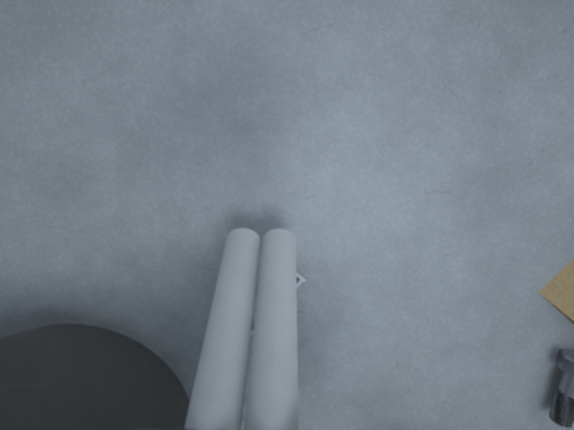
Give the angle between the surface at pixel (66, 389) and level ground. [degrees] 86
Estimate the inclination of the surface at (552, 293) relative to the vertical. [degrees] 72
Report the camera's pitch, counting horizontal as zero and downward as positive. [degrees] 78
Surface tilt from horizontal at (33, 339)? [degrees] 77
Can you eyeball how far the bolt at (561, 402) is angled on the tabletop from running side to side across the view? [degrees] 84
